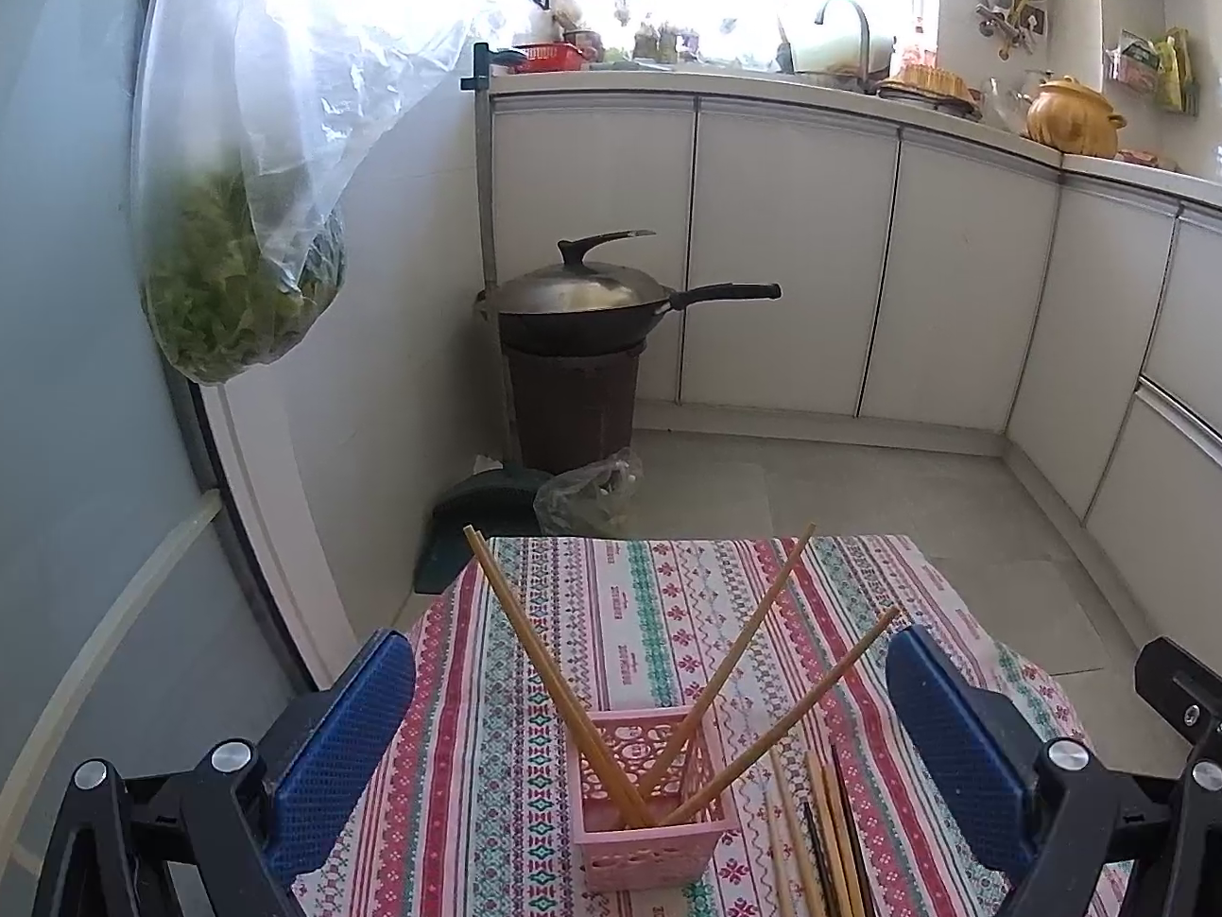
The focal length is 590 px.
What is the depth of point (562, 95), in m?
0.938
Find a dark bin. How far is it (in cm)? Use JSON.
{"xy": [572, 404], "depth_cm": 98.3}
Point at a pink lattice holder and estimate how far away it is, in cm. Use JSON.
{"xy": [672, 856], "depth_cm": 25.8}
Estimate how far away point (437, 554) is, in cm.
90.7
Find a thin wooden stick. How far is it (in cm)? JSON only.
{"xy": [625, 796], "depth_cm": 27.8}
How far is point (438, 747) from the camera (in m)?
0.366
